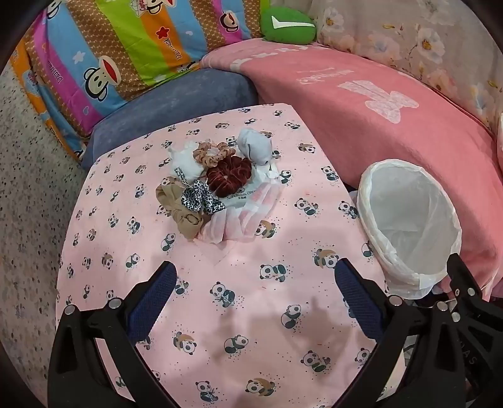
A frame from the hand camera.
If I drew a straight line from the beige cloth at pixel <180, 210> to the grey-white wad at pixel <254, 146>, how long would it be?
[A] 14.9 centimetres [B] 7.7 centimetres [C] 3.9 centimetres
A
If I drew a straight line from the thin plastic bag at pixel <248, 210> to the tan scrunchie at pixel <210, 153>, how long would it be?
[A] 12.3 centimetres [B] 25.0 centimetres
A
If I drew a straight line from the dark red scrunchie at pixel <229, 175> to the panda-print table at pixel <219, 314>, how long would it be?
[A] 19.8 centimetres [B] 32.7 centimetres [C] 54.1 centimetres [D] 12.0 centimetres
A
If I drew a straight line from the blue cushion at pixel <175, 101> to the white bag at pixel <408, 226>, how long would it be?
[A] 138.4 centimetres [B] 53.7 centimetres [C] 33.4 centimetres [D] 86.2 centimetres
D
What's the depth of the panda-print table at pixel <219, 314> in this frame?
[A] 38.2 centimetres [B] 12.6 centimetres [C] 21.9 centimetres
C
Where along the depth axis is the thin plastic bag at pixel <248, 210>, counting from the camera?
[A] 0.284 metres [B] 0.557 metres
A
